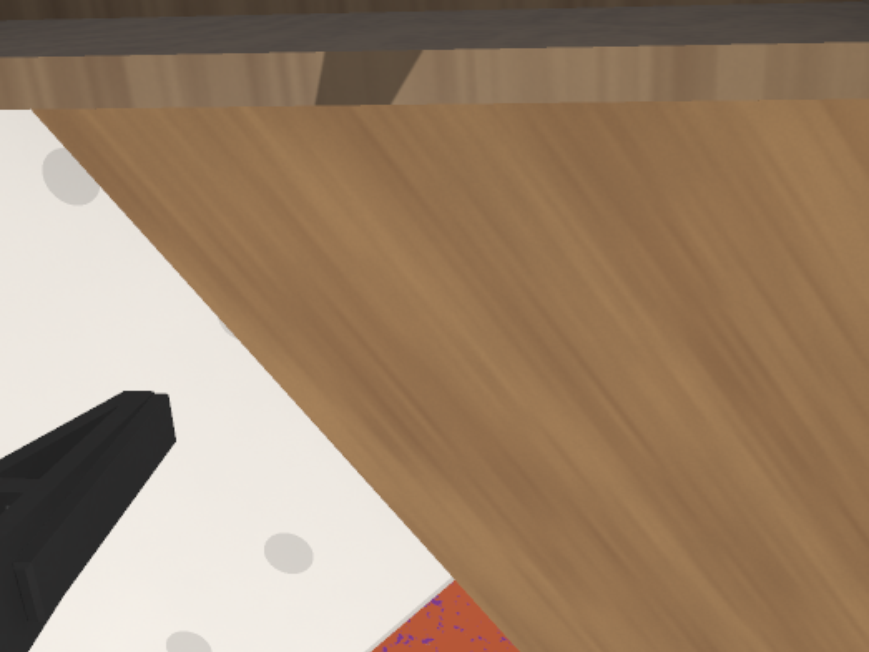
**If we only count the gripper's forward direction, how far is the spot at pixel [147, 348] from the fingertips?**
0.087 m.

**My fingers vs the spot at pixel [579, 549]: how far apart, left to right?**
0.002 m right.

**In the direction the gripper is pointing, how far off is the spot at pixel [309, 563]?**
0.085 m.

**Tell me the sideways distance I'd have to cover to line up with the spot at pixel [309, 563].**
0.065 m left.

**Which way is the spot at pixel [147, 348] from the fingertips, left or right, and how far?**
0.097 m left.

**what's the forward distance to the spot at pixel [579, 549] from the fingertips along the gripper's pointing direction**
0.080 m.

